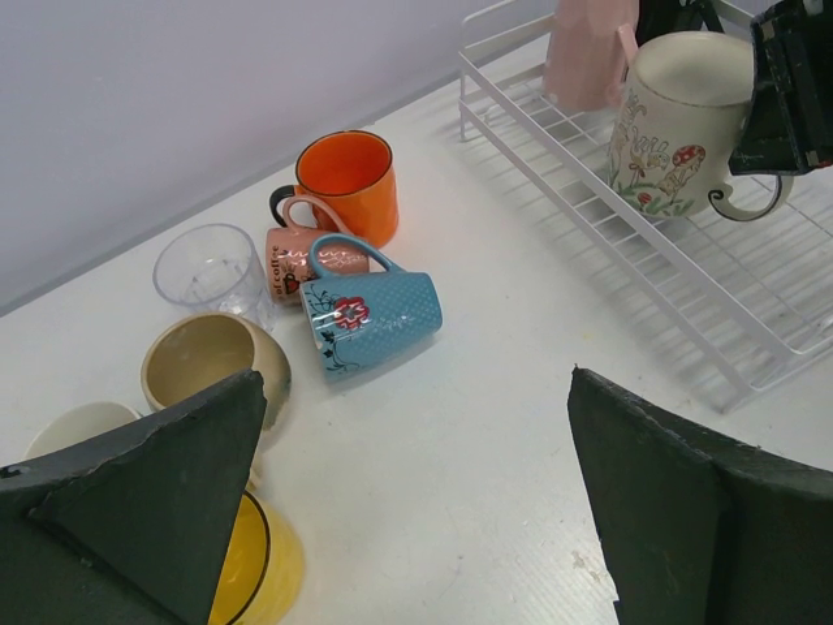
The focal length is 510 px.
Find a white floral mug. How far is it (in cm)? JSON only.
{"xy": [686, 103], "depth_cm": 37.4}
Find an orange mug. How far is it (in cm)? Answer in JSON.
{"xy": [345, 168], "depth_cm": 50.6}
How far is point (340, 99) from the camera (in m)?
0.61
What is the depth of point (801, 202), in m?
0.50
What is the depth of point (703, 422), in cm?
39.4
